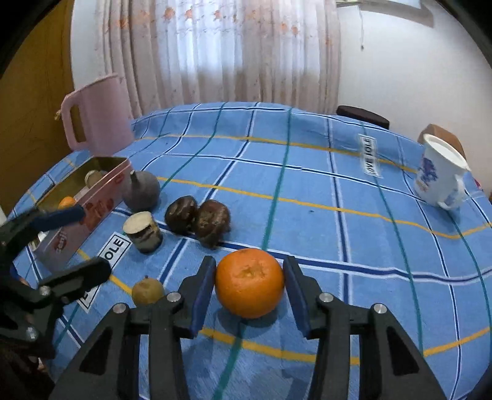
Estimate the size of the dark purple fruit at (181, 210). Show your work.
True size ≈ 3.9 cm
Endpoints: (173, 232), (187, 195)
Size in pixels = √((187 − 173)² + (232 − 195)²) = 40 px
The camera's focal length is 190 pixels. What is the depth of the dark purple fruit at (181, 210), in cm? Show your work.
Depth = focal length × true size / size in pixels = 190 × 3.9 / 40 = 18.5 cm
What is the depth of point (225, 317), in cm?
12.2
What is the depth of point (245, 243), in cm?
17.3
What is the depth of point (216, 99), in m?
1.12
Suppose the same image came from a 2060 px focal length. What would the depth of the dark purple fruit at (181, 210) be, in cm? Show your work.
Depth = focal length × true size / size in pixels = 2060 × 3.9 / 40 = 200.8 cm
